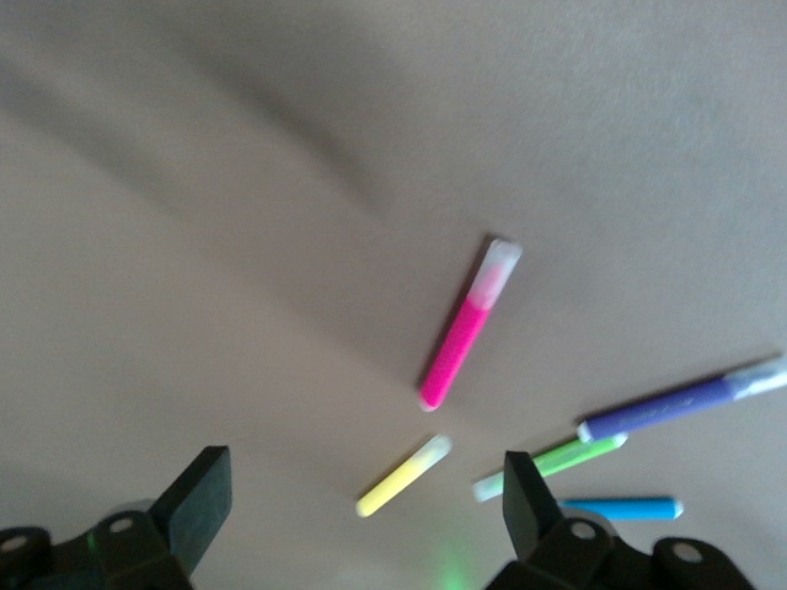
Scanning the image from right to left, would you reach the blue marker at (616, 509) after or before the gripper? Before
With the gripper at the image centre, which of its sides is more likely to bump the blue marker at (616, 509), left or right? Right
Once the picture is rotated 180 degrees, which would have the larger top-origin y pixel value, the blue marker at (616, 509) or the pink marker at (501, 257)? The pink marker
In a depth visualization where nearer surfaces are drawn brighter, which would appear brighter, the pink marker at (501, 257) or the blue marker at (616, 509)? The pink marker
